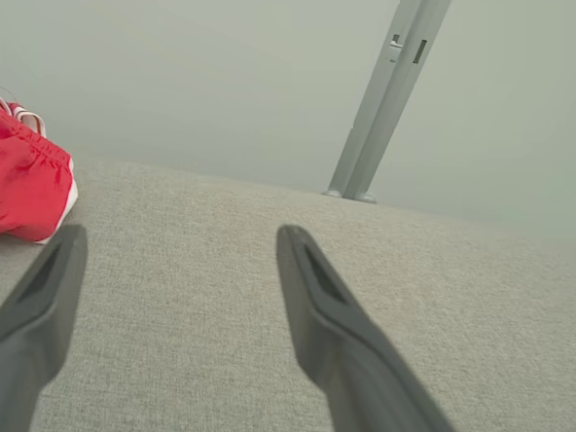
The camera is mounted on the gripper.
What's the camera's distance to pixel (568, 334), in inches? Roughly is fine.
16

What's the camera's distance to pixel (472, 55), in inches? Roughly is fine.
31

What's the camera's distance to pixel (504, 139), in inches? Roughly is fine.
34

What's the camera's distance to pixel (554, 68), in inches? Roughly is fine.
32

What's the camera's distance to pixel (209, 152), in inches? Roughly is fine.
30

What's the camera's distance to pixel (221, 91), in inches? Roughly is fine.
28

